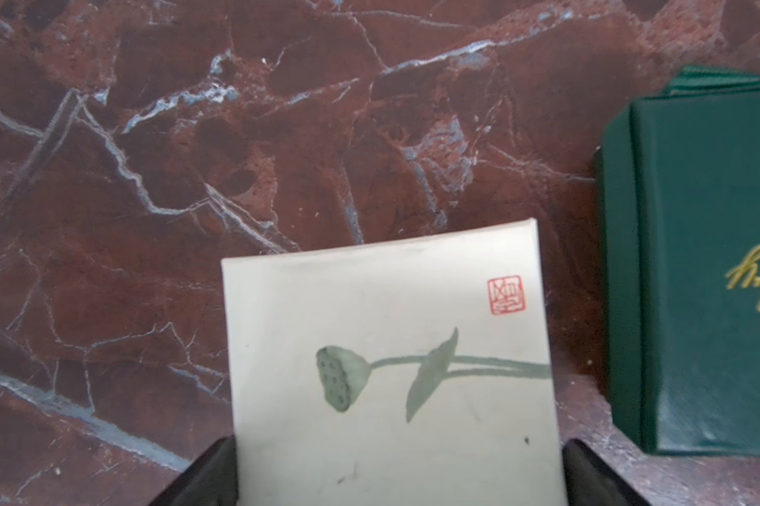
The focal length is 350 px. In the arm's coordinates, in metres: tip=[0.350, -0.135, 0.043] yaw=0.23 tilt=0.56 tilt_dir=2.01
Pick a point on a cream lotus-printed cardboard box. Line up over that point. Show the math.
Cream lotus-printed cardboard box: at (401, 465)
Where the gripper would land: (404, 460)
Offset right in the image ≈ -0.001 m
Offset up in the image ≈ 0.002 m
Image right, in the arm's axes = (cos(yaw), sin(yaw)) = (cos(0.23), sin(0.23)) = (0.974, 0.228)
Image up, in the arm's axes = (-sin(yaw), cos(yaw)) = (-0.228, 0.974)
Move = offset right · image right + offset up · image up = -0.001 · (0.974, 0.228) + 0.002 · (-0.228, 0.974) = (-0.001, 0.002) m
Target = tip + move = (0.350, -0.135) + (-0.001, 0.002) = (0.349, -0.133) m
Length of the move = √((-0.001)² + 0.002²) = 0.002 m
Lined up before the move (within 0.02 m)? 0.002 < 0.02, so yes
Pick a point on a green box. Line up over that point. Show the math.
Green box: at (754, 170)
Where the gripper would land: (404, 460)
Offset right in the image ≈ 0.085 m
Offset up in the image ≈ 0.070 m
Image right, in the arm's axes = (cos(yaw), sin(yaw)) = (cos(0.23), sin(0.23)) = (0.974, 0.228)
Image up, in the arm's axes = (-sin(yaw), cos(yaw)) = (-0.228, 0.974)
Move = offset right · image right + offset up · image up = 0.085 · (0.974, 0.228) + 0.070 · (-0.228, 0.974) = (0.067, 0.088) m
Target = tip + move = (0.350, -0.135) + (0.067, 0.088) = (0.417, -0.047) m
Length of the move = √(0.067² + 0.088²) = 0.111 m
Lined up before the move (within 0.02 m)? 0.111 ≥ 0.02, so no
